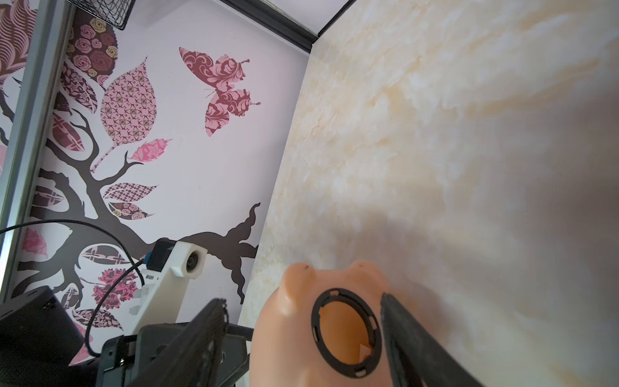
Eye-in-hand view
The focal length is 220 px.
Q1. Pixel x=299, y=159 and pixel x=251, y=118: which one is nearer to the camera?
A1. pixel x=299, y=159

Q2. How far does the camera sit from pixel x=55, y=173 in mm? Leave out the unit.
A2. 398

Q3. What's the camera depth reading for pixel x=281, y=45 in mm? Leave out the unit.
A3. 523

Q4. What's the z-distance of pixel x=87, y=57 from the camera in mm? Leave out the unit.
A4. 395

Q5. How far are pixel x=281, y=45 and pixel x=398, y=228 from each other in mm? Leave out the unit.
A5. 504

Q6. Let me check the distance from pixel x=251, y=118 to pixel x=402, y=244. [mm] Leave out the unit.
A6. 443

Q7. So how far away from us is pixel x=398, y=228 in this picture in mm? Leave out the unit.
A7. 183

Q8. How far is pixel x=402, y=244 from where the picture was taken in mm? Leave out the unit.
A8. 177

